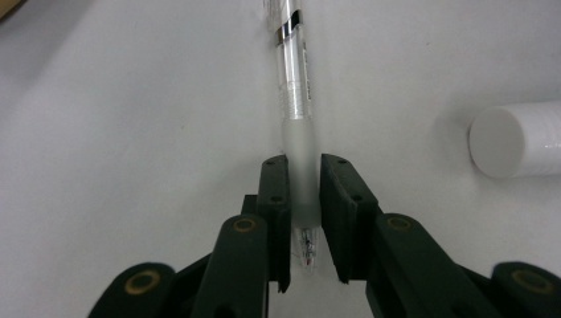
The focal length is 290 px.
From this vantage point, how far off is the pen seen at <295, 93>, in mm? Roughly is fine.
101mm
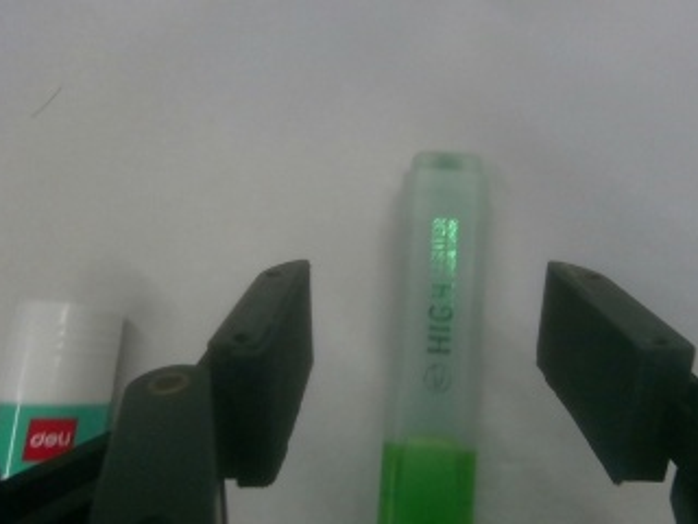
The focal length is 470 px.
From this vantage point, how far off is the green highlighter seen at <446, 328>, in mm? Roughly is fine.
121mm
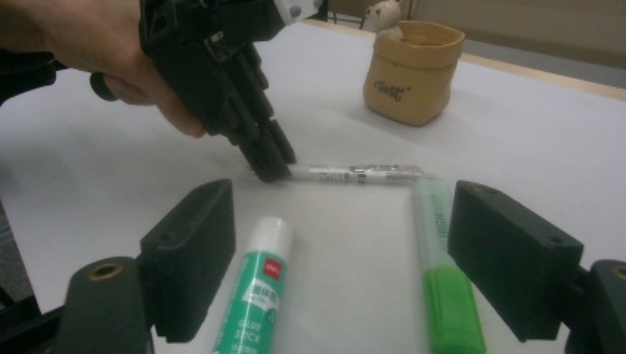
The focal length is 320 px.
From this vantage point, how far off is the surface at <591, 71>, in mm? Roughly is fine.
1329mm
